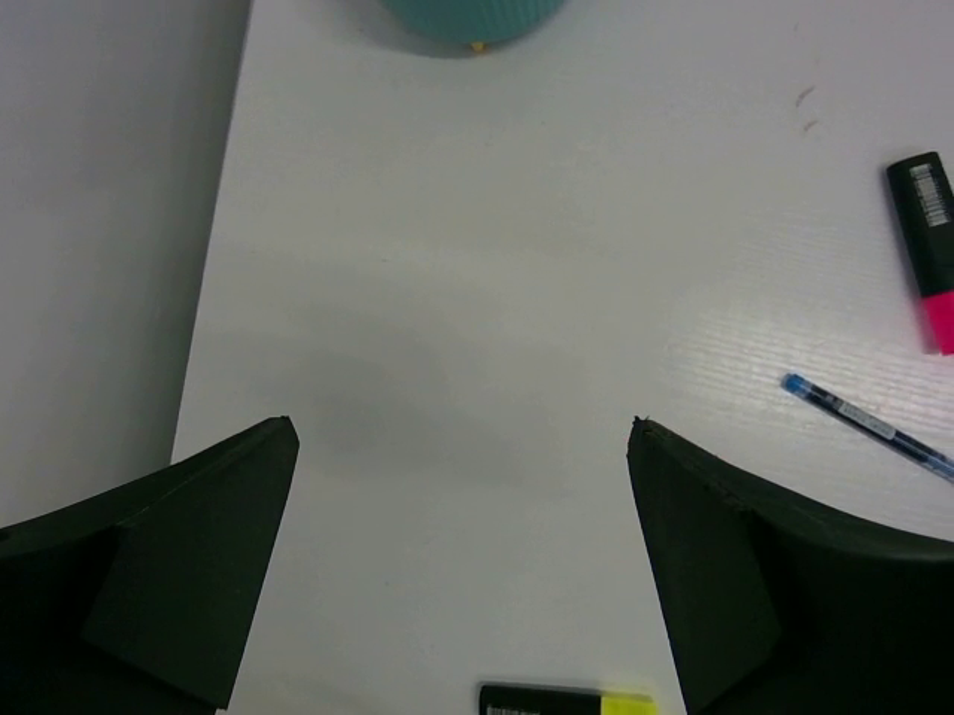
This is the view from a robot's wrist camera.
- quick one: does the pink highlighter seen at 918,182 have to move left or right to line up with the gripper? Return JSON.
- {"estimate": "left"}
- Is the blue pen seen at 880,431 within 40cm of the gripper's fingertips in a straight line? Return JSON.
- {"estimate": true}
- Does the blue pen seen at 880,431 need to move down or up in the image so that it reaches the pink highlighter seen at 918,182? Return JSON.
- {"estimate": "up"}
